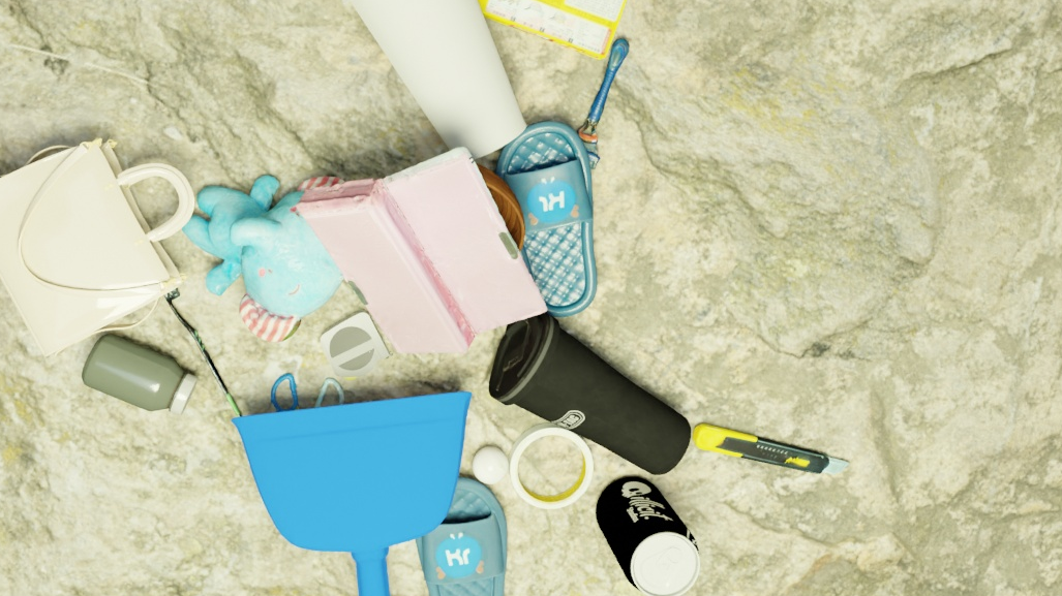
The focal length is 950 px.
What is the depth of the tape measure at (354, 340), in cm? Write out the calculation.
Opposite edges: (329, 363), (380, 334)
Real span across the line of sight: about 6.4 cm
Apparent span = sqrt((380 - 329)^2 + (363 - 334)^2) = 59 px
Distance from the camera = focal length * real span / apparent span = 950 * 6.4 / 59 = 103.1 cm
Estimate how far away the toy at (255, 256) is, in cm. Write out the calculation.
Opposite edges: (267, 175), (268, 341)
Real span across the line of sight: about 17.0 cm
Apparent span = sqrt((268 - 267)^2 + (341 - 175)^2) = 166 px
Distance from the camera = focal length * real span / apparent span = 950 * 17.0 / 166 = 97.3 cm
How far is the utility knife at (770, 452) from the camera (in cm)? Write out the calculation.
Opposite edges: (692, 433), (845, 469)
Real span across the line of sight: about 17.8 cm
Apparent span = sqrt((845 - 692)^2 + (469 - 433)^2) = 157 px
Distance from the camera = focal length * real span / apparent span = 950 * 17.8 / 157 = 107.7 cm
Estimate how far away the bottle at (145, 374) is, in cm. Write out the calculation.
Opposite edges: (87, 355), (190, 396)
Real span across the line of sight: about 11.6 cm
Apparent span = sqrt((190 - 87)^2 + (396 - 355)^2) = 111 px
Distance from the camera = focal length * real span / apparent span = 950 * 11.6 / 111 = 99.3 cm
